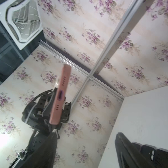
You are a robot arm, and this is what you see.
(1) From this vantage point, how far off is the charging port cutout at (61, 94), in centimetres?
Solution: Its depth is about 11.2 cm.
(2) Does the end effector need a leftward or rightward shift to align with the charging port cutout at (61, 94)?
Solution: It's left for the charging port cutout at (61, 94).
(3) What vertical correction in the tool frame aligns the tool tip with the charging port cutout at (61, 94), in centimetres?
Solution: It's 2.6 cm up.
